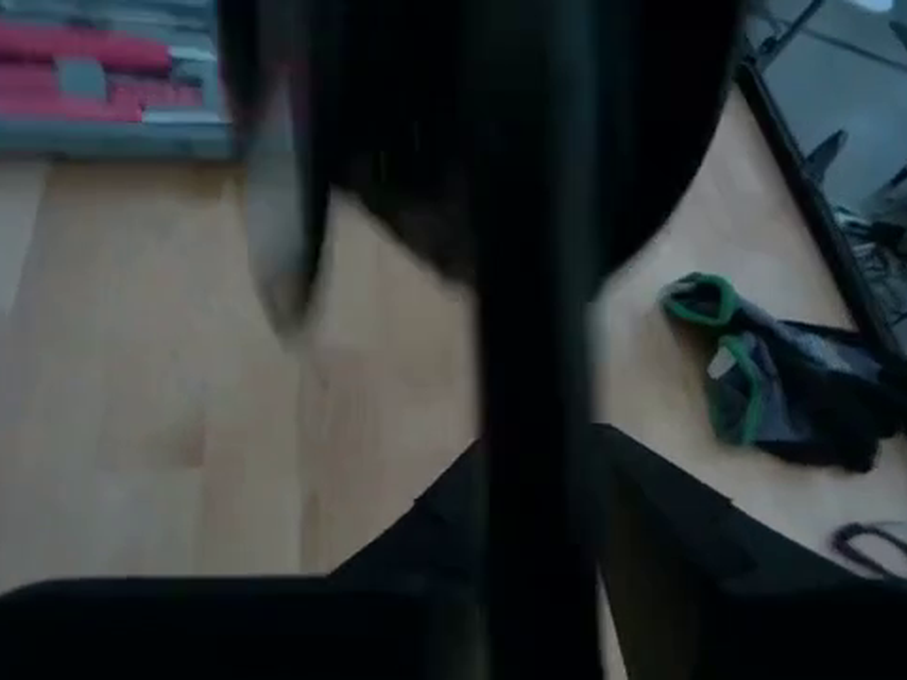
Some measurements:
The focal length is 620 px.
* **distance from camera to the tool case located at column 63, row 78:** 336 mm
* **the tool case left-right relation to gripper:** Left
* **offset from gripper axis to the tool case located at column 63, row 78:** 251 mm to the left, 75 mm up
